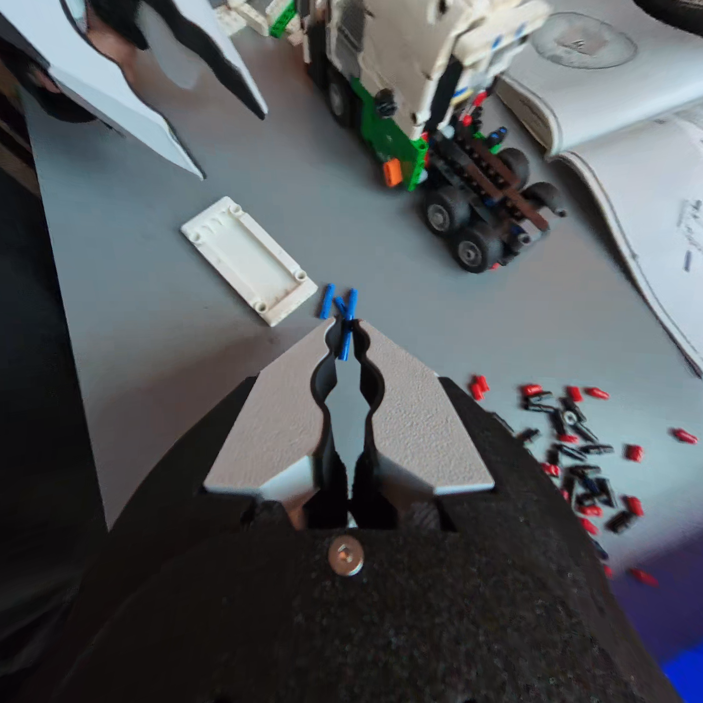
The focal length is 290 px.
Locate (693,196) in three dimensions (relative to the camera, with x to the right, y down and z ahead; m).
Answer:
(0.253, -0.115, 0.218)

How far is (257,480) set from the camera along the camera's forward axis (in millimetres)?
65

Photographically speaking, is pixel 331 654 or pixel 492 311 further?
pixel 492 311

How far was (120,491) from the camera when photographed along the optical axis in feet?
0.52

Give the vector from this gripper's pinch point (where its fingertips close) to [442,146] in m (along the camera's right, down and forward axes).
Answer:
(0.059, -0.116, 0.037)

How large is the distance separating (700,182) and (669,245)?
57 mm

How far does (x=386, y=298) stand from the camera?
197 mm

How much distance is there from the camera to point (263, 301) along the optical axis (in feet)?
0.60

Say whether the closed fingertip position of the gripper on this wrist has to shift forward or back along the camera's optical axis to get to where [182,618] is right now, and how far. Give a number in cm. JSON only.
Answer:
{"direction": "back", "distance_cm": 10.9}

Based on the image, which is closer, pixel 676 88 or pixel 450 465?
pixel 450 465

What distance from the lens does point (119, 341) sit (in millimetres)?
178

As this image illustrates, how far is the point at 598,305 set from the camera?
20.6 centimetres

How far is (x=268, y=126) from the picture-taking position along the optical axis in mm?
221

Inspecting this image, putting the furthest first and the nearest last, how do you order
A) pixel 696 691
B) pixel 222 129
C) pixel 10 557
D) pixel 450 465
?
pixel 222 129
pixel 10 557
pixel 696 691
pixel 450 465

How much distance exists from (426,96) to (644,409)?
0.755 feet

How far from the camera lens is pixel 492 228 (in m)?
0.18

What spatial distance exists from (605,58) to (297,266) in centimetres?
31.0

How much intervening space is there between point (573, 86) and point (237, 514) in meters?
0.35

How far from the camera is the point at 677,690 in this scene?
144 millimetres

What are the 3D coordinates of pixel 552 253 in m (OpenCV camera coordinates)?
(0.146, -0.071, 0.213)

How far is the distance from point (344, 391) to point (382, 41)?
18.8 centimetres

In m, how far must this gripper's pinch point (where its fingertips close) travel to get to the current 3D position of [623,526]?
0.20

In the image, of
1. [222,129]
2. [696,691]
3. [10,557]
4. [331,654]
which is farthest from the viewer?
[222,129]

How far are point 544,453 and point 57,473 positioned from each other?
29.3cm

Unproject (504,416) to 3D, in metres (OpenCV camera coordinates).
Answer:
(0.095, 0.041, 0.184)

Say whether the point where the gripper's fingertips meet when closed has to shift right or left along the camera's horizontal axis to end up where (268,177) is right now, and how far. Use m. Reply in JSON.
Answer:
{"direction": "left", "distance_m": 0.059}
